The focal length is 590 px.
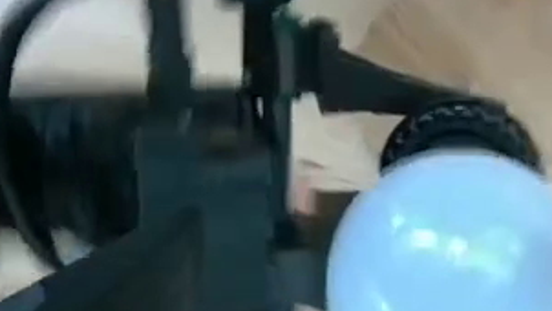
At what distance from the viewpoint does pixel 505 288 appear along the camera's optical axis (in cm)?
10.8

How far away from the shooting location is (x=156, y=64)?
5.94 inches

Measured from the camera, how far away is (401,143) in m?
0.197

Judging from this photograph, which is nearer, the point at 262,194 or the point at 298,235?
the point at 262,194

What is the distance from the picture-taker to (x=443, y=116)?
19.5 cm

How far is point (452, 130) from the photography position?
0.630 feet

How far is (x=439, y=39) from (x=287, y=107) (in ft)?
0.670

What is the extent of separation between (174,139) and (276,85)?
0.065 metres

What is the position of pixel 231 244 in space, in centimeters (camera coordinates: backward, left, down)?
(-14.9, 1.0, 2.2)

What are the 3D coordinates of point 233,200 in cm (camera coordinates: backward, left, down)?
(-14.7, 1.0, 1.1)

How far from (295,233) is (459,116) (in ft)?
0.232

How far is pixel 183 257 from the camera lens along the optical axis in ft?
0.323

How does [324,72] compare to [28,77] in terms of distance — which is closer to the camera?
[324,72]

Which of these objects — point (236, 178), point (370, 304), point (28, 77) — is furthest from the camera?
point (28, 77)

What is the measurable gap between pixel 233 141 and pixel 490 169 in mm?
62

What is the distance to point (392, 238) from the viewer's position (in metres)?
0.114

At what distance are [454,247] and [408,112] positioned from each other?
101mm

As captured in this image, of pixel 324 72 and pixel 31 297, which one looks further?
pixel 324 72

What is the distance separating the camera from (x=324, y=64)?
7.50 inches

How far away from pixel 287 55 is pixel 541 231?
0.110 meters

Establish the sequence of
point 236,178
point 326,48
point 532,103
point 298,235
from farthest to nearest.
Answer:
point 532,103 → point 298,235 → point 326,48 → point 236,178

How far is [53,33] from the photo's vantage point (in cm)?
55.8

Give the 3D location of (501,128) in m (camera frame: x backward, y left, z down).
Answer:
(-0.190, -0.075, -0.009)
